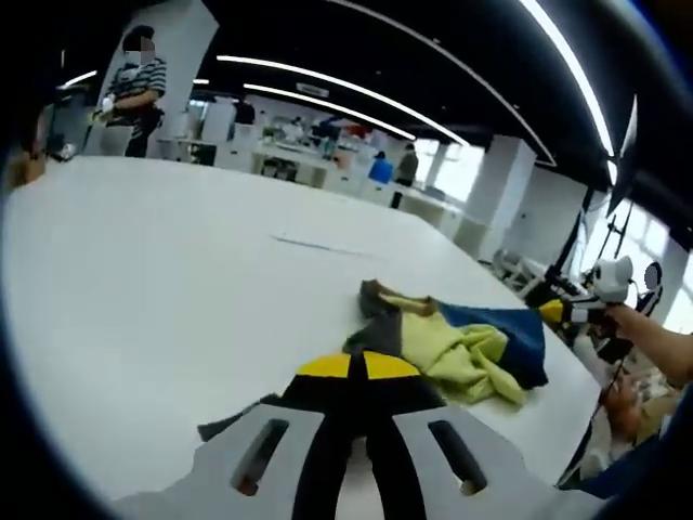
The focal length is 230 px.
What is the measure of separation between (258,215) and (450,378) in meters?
0.530

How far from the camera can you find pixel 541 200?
3239 mm

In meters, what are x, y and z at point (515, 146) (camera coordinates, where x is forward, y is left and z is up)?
(2.951, -2.786, 1.916)

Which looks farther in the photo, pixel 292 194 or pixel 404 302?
pixel 292 194

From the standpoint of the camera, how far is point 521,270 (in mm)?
2123

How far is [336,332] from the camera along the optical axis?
0.903 feet

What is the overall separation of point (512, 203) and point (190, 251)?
440.9 cm

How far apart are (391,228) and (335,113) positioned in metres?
5.497

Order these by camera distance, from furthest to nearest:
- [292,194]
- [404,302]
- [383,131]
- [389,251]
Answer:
[383,131], [292,194], [389,251], [404,302]

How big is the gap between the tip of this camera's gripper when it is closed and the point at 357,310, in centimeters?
21.1

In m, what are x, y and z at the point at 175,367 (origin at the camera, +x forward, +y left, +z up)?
(0.143, 0.166, -0.102)

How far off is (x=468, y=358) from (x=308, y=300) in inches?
8.94

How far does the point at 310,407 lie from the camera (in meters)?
0.066

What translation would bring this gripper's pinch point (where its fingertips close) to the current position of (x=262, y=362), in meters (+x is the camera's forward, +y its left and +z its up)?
(0.073, 0.091, -0.055)

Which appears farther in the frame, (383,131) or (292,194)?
(383,131)

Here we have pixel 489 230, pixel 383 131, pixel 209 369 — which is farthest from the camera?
pixel 383 131

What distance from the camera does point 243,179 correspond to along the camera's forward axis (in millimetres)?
813

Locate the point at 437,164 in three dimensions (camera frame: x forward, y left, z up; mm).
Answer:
(5115, -2021, 2288)

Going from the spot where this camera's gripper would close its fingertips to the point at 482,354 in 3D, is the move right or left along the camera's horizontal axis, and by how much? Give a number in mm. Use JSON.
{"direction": "right", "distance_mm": 171}

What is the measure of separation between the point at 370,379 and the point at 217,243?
0.379m

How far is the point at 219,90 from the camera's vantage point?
3.392 metres

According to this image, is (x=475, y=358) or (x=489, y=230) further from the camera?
(x=489, y=230)

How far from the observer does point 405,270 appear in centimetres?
52.1

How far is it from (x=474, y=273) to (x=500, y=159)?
3.833 meters

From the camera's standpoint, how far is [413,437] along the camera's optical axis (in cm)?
4.9

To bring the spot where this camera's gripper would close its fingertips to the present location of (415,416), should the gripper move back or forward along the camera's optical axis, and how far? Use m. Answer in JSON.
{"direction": "back", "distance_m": 0.065}

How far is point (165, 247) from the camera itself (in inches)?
11.18
